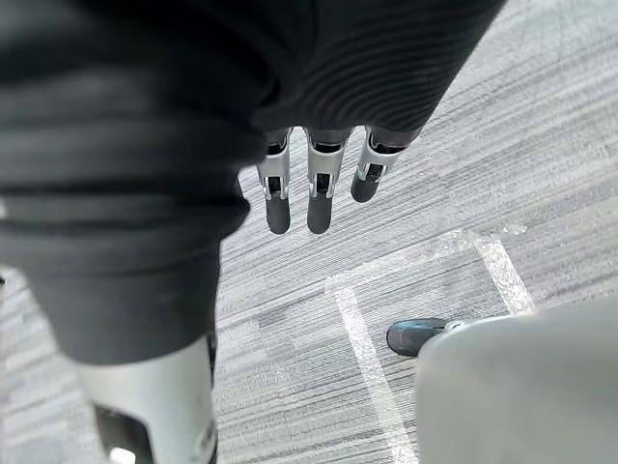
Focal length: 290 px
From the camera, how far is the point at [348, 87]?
6.4 centimeters
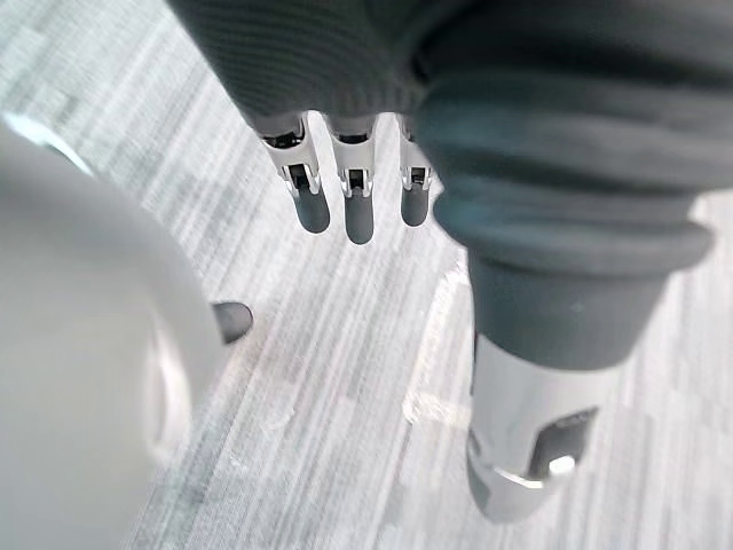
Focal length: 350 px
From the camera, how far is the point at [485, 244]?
6.1 centimeters
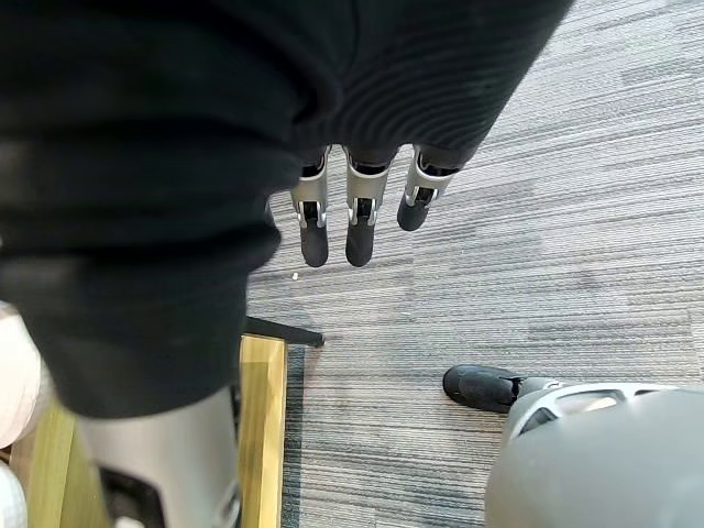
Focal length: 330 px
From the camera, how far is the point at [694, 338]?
42.5 centimeters
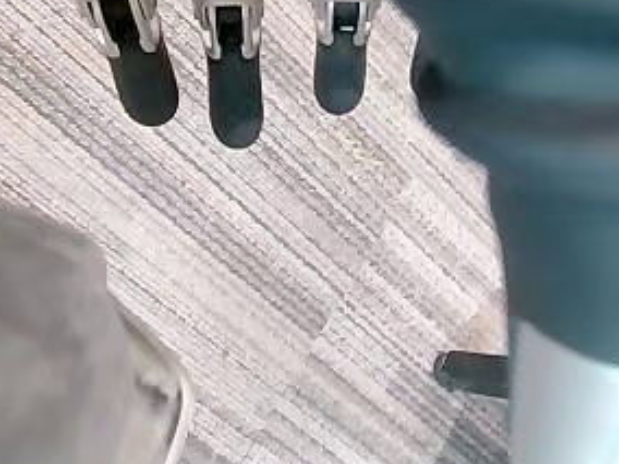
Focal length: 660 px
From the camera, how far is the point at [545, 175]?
5.3 centimeters
